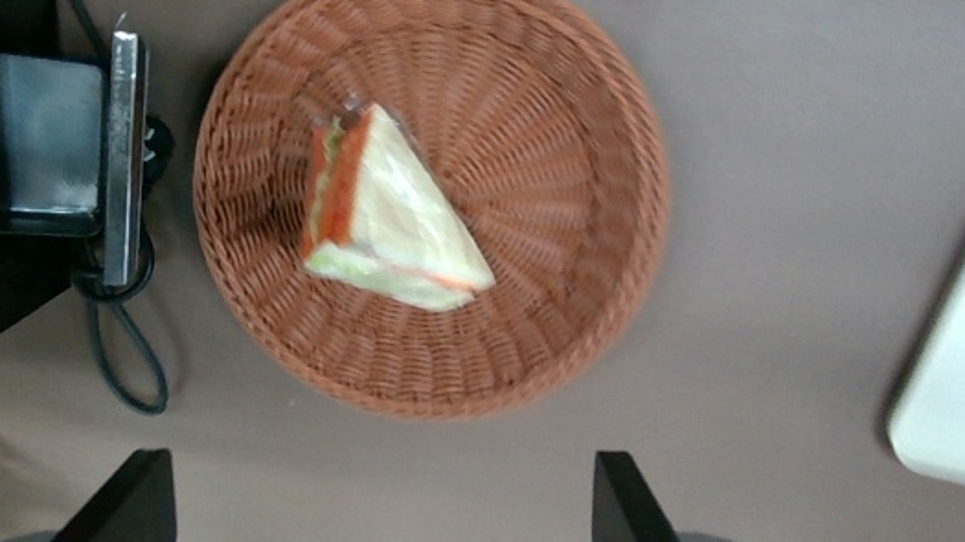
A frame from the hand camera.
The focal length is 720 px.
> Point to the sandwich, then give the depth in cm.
[392, 221], 40.1 cm
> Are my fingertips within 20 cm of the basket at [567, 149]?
No.
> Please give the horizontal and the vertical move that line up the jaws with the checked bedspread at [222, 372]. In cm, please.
No checked bedspread visible.
